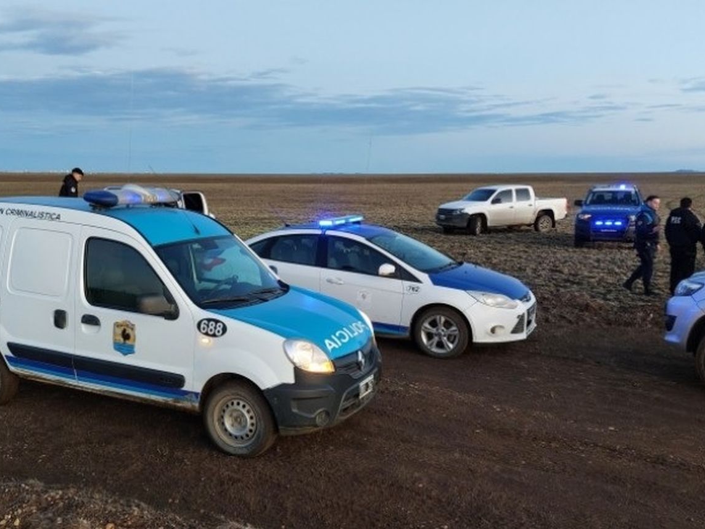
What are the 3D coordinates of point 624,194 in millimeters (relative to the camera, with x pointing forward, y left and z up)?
(22056, -7868, 2019)

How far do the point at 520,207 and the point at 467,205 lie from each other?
207 centimetres

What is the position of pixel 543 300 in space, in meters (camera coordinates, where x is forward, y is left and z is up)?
(11.71, -2.94, -0.56)

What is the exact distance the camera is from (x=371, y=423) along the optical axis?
608 centimetres

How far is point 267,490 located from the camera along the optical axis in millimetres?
4808

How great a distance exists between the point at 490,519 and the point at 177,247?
304cm

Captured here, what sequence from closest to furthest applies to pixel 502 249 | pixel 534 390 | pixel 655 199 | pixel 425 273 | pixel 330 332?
1. pixel 330 332
2. pixel 534 390
3. pixel 425 273
4. pixel 655 199
5. pixel 502 249

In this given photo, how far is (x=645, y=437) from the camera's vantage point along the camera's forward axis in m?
5.94

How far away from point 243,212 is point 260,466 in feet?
104

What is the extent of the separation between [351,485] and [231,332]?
1320mm

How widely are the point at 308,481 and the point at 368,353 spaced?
3.87 ft

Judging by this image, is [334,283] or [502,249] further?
[502,249]

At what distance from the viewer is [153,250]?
5.57 m

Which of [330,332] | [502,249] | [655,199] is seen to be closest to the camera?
[330,332]

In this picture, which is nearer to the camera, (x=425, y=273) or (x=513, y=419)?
(x=513, y=419)

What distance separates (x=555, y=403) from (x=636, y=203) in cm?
1646

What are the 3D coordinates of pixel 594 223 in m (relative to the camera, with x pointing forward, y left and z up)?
(20.03, -6.38, 1.09)

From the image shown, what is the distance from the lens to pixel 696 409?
6712 mm

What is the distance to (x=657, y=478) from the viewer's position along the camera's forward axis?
5.15 metres

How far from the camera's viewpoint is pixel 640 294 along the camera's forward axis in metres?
12.5

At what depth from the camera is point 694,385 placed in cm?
749

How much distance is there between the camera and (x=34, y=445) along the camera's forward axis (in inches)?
216

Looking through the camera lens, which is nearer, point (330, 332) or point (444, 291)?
point (330, 332)
